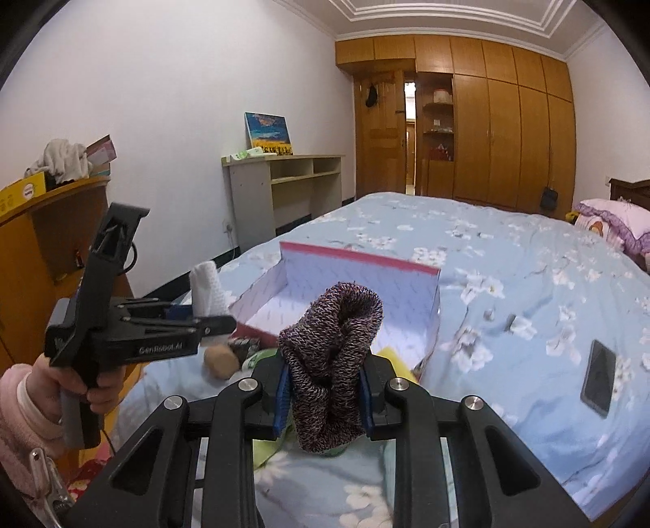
How far does the bed at pixel (508, 284) lie from the point of view of this shot? A rough figure will do. 436 millimetres
Work out whether the spot at pixel (199, 95) or the bunched purple-brown knit sock at pixel (333, 358) is the more distant one. The spot at pixel (199, 95)
From this vantage point, how far off is the spot at pixel (137, 271)? A rough figure will do. 1157 millimetres
